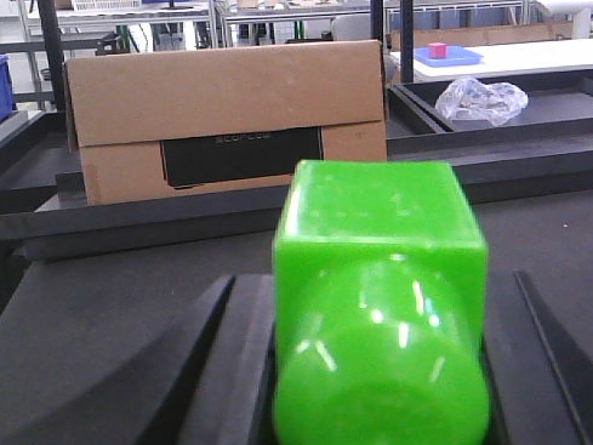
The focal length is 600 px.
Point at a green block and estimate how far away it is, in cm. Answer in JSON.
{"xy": [380, 243], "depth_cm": 8.6}
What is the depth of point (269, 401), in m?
0.084
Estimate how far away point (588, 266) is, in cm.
81.5
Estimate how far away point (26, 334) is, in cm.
70.9
